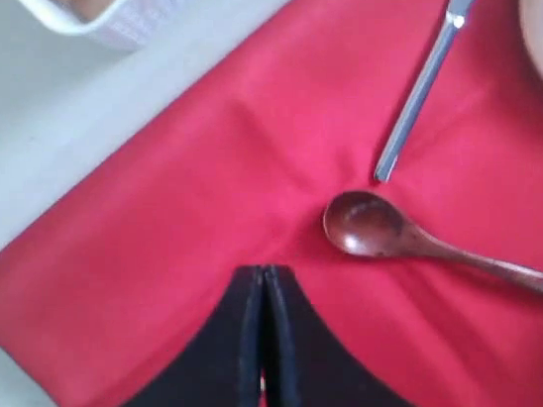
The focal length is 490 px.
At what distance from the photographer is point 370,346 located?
0.316 meters

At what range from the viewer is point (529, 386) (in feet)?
1.045

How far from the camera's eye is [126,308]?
0.307 metres

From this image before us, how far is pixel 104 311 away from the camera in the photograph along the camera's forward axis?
30.5cm

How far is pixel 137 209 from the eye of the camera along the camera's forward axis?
0.296m

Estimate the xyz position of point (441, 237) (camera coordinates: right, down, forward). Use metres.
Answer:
(0.106, 0.021, 0.310)

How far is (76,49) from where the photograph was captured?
0.307 m

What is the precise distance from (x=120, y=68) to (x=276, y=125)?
10.8 centimetres

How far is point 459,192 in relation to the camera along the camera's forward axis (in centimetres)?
30.8

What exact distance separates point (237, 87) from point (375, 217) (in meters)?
0.115

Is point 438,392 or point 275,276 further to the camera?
point 438,392

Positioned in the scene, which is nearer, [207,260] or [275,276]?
[275,276]

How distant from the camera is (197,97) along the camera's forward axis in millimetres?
286

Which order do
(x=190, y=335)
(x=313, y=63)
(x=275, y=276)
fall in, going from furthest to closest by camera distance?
(x=190, y=335) > (x=313, y=63) > (x=275, y=276)

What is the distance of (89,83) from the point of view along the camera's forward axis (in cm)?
30.9

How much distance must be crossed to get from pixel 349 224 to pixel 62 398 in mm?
206

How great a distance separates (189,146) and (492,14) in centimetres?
20.2

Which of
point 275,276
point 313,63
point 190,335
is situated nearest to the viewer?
point 275,276

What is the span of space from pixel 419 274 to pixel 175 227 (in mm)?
155

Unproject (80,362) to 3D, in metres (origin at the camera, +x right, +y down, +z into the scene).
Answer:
(-0.117, 0.098, 0.308)

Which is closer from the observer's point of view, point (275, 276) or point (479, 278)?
point (275, 276)

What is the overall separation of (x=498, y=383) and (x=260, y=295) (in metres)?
0.277

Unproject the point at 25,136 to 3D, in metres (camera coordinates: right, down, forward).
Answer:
(-0.159, -0.044, 0.312)
